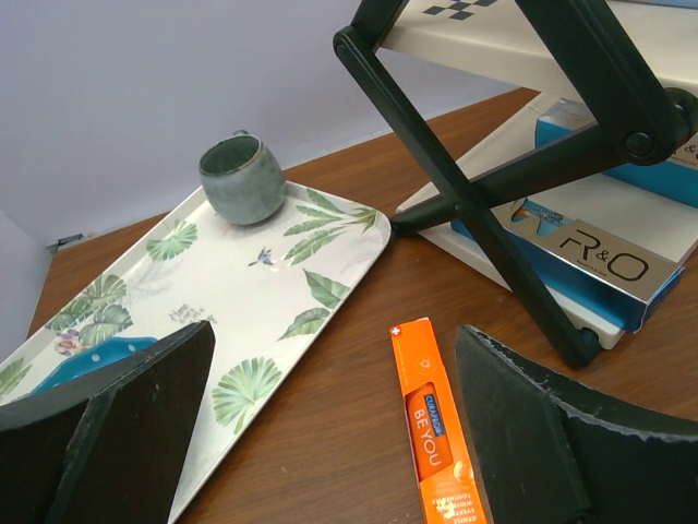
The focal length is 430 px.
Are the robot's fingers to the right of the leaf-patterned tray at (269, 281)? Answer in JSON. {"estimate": true}
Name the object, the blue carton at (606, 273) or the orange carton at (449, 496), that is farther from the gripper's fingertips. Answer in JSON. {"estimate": "blue carton"}
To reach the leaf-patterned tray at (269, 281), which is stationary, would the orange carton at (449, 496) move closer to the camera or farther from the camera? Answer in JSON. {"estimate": "farther"}
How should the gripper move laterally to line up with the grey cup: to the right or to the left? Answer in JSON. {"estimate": "left"}
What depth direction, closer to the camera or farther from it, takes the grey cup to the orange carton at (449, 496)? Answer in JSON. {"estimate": "closer"}
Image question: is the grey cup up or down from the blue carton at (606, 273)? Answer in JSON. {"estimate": "up"}
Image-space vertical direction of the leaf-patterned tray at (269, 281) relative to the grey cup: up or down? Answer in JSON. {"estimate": "down"}
